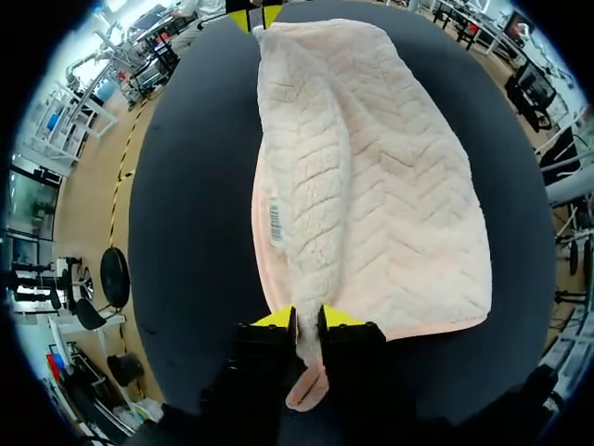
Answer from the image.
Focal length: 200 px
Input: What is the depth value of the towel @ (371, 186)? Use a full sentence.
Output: Looking through the camera, the towel @ (371, 186) is about 0.134 metres away.
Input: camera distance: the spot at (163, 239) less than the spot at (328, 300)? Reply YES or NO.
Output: NO.
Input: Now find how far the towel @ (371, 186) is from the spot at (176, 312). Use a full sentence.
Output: A string stretched from the spot at (176, 312) to the towel @ (371, 186) would measure 0.217 metres.
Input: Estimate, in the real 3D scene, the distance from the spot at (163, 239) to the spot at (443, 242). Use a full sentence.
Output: Between the spot at (163, 239) and the spot at (443, 242), the distance is 0.258 metres.
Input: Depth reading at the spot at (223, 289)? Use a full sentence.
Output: From the viewpoint of this photo, the spot at (223, 289) is 0.159 metres away.
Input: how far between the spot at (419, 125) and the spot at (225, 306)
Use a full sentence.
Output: The real-world distance between the spot at (419, 125) and the spot at (225, 306) is approximately 0.229 metres.
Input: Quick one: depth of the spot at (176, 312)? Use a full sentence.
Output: The spot at (176, 312) has a depth from the camera of 0.160 metres.
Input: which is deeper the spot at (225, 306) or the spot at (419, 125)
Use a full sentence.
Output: From the camera's viewpoint, the farther of the spot at (225, 306) and the spot at (419, 125) is the spot at (225, 306).
